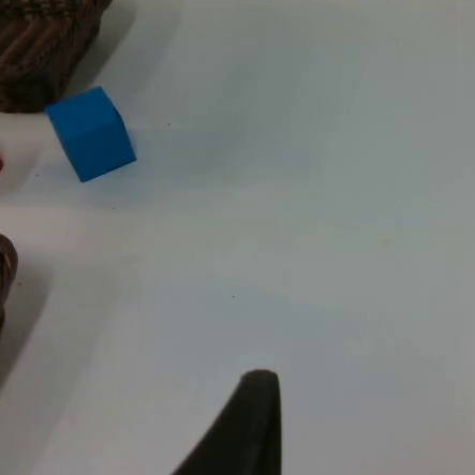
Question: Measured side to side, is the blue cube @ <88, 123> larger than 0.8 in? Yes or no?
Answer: yes

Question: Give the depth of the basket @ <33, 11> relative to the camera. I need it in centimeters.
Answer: 69.2 cm

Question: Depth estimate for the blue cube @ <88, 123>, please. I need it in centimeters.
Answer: 52.4 cm

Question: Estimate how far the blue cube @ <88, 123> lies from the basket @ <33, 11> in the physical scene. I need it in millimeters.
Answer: 249 mm

